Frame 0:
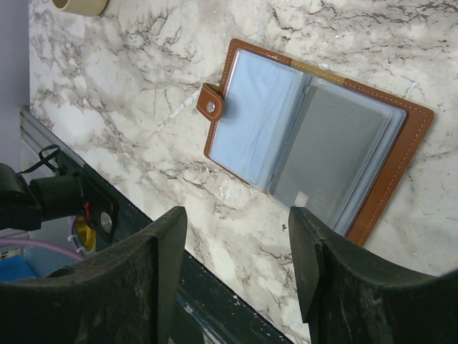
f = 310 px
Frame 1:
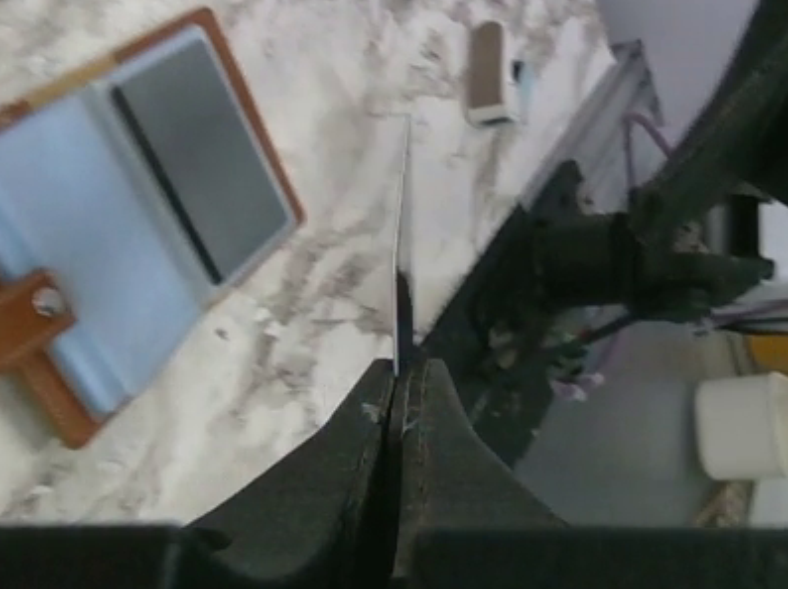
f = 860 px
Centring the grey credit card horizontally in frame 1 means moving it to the right.
